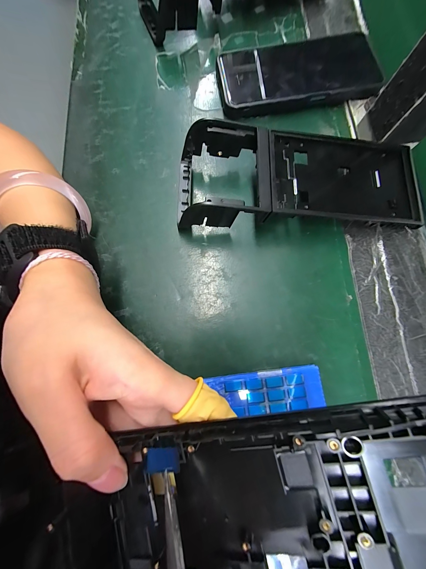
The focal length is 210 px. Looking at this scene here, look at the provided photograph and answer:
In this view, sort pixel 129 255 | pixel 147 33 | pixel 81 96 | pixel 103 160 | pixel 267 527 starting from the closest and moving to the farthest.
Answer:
pixel 267 527 < pixel 129 255 < pixel 103 160 < pixel 81 96 < pixel 147 33

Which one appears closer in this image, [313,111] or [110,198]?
[110,198]

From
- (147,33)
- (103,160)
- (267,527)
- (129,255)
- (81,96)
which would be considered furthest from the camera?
(147,33)

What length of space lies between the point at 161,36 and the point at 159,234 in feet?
0.791

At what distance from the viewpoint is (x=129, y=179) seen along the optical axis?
0.211m

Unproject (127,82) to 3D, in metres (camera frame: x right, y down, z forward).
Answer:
(-0.097, -0.229, 0.240)

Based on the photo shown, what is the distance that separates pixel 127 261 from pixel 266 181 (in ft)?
0.447

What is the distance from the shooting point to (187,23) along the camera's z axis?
243mm

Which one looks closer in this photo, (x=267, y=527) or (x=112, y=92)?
(x=267, y=527)

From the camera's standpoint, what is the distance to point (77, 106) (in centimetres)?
23.5

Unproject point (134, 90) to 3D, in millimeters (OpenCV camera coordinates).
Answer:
(-87, -215, 234)

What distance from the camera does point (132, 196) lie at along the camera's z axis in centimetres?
20.7

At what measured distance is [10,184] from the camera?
0.147 m

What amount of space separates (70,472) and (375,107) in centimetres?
32.7

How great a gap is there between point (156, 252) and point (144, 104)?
0.173 meters

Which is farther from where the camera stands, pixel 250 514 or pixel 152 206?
pixel 152 206

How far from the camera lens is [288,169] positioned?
176mm

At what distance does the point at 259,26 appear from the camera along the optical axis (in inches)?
10.21

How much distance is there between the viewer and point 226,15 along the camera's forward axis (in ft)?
0.863

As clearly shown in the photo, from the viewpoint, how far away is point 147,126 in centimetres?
22.6

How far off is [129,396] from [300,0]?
46.2cm

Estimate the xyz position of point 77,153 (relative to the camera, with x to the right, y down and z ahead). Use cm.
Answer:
(-14.0, -13.6, 21.9)
